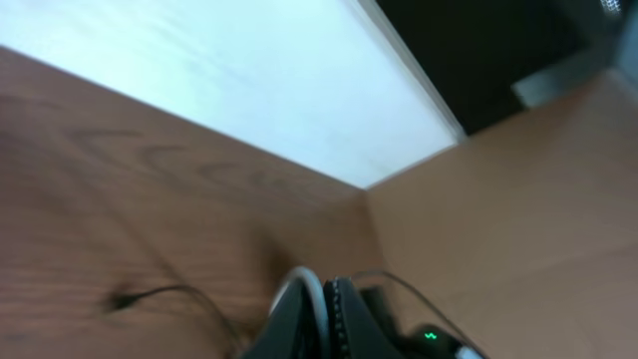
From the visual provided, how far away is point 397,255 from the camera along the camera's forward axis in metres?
1.059

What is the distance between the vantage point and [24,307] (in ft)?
1.043

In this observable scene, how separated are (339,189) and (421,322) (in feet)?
1.551

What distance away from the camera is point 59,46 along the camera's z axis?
41.9cm

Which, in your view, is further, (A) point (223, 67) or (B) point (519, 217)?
(B) point (519, 217)

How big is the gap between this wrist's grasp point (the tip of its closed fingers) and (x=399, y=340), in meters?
0.354

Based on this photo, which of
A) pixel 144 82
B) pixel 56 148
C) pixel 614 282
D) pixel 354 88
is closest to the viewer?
pixel 56 148

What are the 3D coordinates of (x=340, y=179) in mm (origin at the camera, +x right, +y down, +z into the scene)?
(61, -3, 1050)

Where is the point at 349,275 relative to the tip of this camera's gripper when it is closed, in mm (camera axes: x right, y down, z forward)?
(74, 218, 756)

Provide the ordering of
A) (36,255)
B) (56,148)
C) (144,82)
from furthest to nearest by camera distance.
1. (144,82)
2. (56,148)
3. (36,255)

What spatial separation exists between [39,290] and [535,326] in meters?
0.998

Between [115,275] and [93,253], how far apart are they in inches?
1.45

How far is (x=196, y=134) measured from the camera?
0.613 metres

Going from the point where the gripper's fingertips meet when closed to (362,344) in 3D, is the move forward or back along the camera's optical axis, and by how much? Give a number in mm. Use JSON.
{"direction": "back", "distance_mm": 36}

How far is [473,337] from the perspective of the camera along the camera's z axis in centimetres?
89.0

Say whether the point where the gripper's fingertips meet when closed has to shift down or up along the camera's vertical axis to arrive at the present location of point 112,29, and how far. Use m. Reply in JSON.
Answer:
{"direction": "up", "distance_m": 0.229}

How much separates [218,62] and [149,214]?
10.03 inches

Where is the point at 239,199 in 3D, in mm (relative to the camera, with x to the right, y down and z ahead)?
(-159, 39, 633)

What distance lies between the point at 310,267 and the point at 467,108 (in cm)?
67.3

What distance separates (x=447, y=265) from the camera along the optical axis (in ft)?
3.161

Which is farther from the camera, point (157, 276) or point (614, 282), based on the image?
point (614, 282)

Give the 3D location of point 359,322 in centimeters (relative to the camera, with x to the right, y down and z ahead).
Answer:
(0.8, 2.9, 6.6)

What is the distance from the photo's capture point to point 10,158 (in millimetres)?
359

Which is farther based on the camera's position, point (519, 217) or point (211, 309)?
point (519, 217)

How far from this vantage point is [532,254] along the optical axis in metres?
0.843

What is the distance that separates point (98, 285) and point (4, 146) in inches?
7.38

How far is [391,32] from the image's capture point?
567 millimetres
